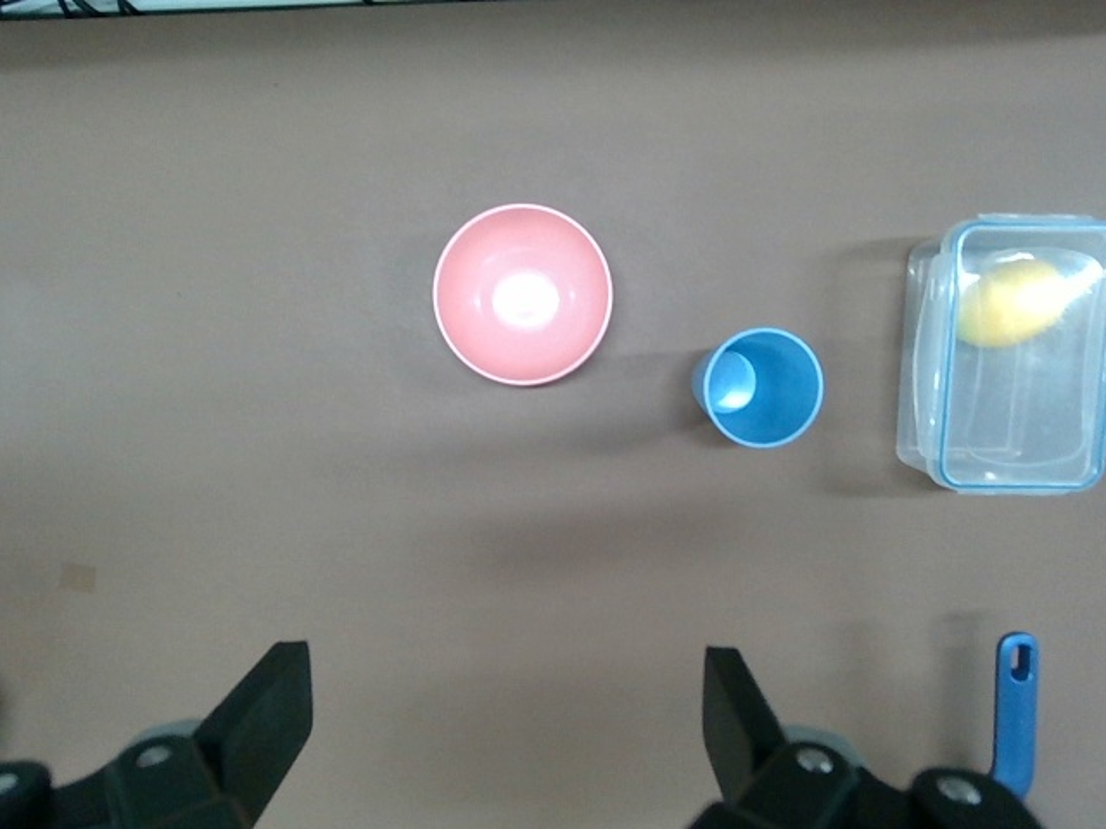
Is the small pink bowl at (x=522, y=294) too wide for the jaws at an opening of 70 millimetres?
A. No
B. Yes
B
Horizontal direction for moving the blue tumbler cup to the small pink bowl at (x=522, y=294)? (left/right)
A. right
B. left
B
